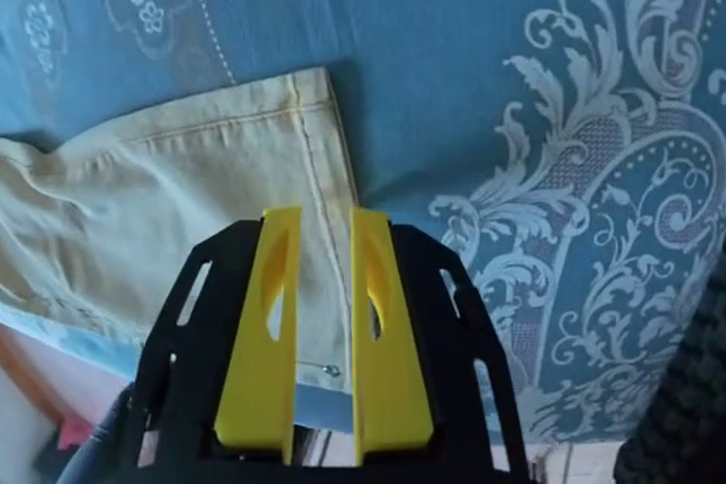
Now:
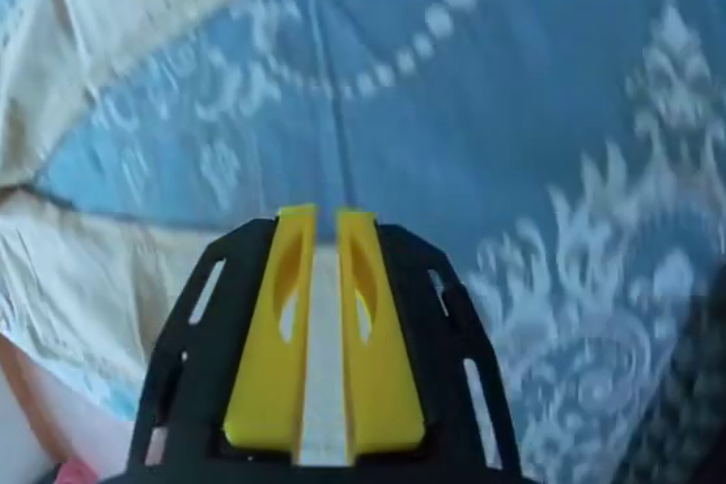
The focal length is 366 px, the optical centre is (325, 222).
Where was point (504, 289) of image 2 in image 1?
[563, 74]
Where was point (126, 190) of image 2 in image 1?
[32, 58]
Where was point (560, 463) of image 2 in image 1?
[629, 324]
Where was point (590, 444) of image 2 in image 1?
[663, 294]
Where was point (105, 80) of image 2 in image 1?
out of view
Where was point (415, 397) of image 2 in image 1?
on the gripper
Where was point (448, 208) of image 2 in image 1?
out of view
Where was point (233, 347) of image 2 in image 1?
on the gripper
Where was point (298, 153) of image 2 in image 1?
out of view
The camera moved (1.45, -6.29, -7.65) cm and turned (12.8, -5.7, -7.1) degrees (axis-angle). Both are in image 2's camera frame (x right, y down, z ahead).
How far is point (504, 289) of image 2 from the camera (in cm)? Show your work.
In image 1: (563, 74)
Lens distortion: too large to triangulate
Depth ≈ 21.2 cm
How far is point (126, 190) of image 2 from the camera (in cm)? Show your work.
In image 1: (32, 58)
Lens distortion: too large to triangulate
Depth ≈ 32.6 cm
